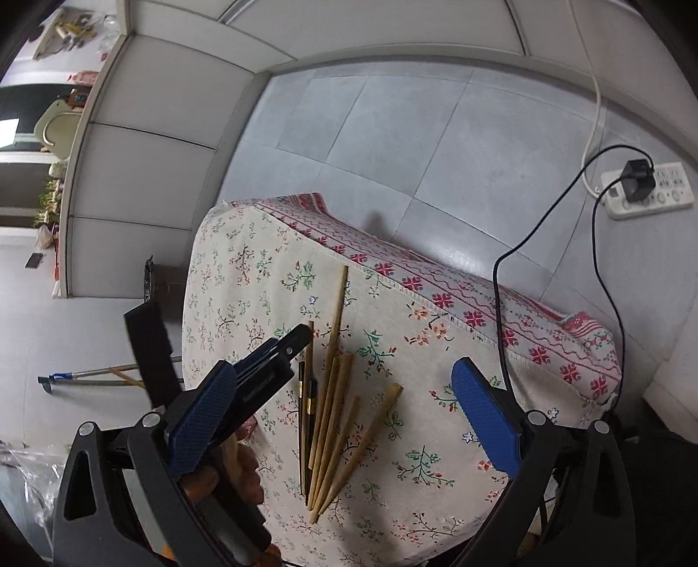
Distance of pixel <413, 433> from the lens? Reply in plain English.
The camera sees pixel <413, 433> at a depth of 194 millimeters.

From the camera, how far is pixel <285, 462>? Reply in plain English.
From where the picture was taken, pixel <285, 462> is about 310 millimeters away.

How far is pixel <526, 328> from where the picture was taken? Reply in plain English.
In this image, the depth of pixel <526, 328> is roughly 165 millimeters.

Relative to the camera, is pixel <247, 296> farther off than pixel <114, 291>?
No.

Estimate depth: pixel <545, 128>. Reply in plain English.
Relative to the camera, pixel <545, 128> sits at a depth of 305 millimeters.

